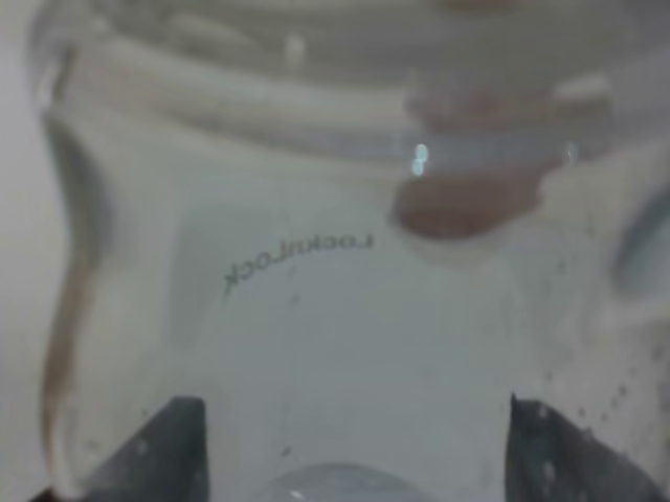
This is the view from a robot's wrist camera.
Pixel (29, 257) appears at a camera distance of 0.273 m.
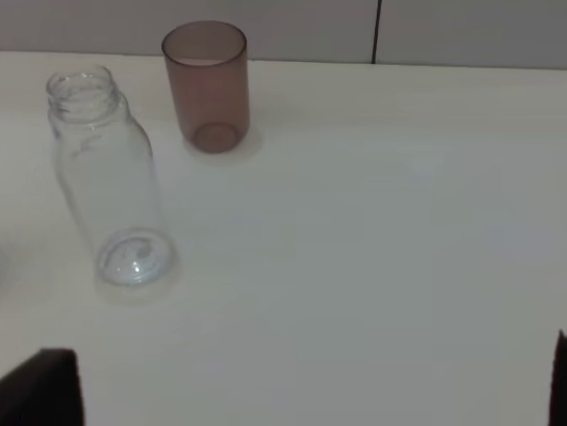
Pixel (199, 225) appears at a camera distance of 0.527 m.
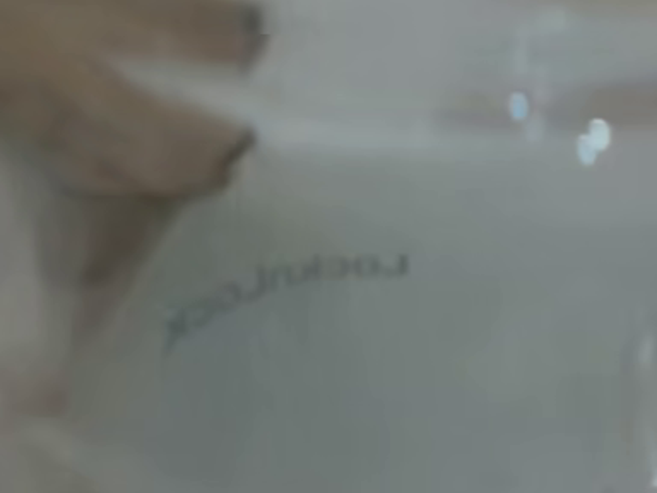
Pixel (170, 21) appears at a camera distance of 0.287 m.
